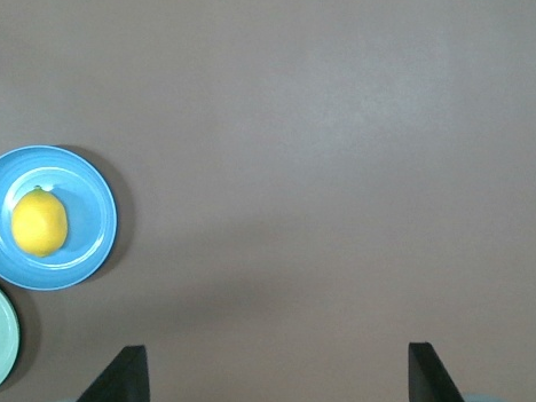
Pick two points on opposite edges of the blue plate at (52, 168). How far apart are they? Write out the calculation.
Real size ≈ 19.6 cm
Edge pixels: (41, 146), (41, 289)
Apparent size = 289 - 146 = 143 px
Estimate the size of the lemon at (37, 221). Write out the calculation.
Real size ≈ 7.5 cm
Edge pixels: (18, 202), (61, 245)
Apparent size = √((61 - 18)² + (245 - 202)²) = 61 px
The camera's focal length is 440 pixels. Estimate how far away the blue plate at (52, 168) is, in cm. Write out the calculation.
Distance from the camera = focal length · real size / apparent size = 440 · 19.6 / 143 = 60.3 cm
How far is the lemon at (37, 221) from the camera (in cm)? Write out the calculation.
Distance from the camera = focal length · real size / apparent size = 440 · 7.5 / 61 = 54.1 cm
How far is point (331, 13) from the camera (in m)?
0.609
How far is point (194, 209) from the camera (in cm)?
62.3
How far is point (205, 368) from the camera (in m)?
0.639
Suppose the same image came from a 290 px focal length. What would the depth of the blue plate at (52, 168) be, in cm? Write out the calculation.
Distance from the camera = focal length · real size / apparent size = 290 · 19.6 / 143 = 39.7 cm
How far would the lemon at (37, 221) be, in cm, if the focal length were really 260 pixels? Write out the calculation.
Distance from the camera = focal length · real size / apparent size = 260 · 7.5 / 61 = 32.0 cm
